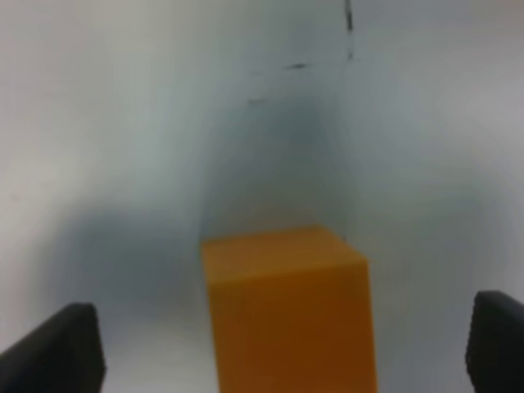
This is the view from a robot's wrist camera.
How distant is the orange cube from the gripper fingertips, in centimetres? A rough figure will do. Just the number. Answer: 1
